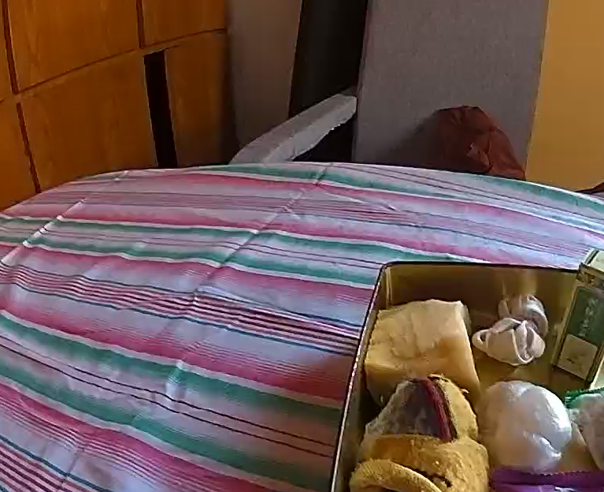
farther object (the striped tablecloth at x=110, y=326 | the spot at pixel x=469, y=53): The spot at pixel x=469, y=53.
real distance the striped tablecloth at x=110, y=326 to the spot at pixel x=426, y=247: 268 mm.
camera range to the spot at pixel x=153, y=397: 287 mm.
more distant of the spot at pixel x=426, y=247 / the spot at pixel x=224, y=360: The spot at pixel x=426, y=247.
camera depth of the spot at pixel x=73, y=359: 332 mm.
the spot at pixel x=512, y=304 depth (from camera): 272 mm.
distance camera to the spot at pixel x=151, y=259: 444 mm.
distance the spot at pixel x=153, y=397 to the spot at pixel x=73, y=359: 93 mm.
